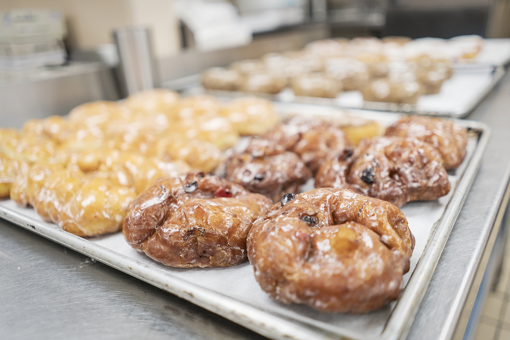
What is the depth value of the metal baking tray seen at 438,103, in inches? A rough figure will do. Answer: Depth: 31 in.
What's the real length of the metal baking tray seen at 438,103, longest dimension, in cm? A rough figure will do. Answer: I make the metal baking tray seen at 438,103 about 61 cm.
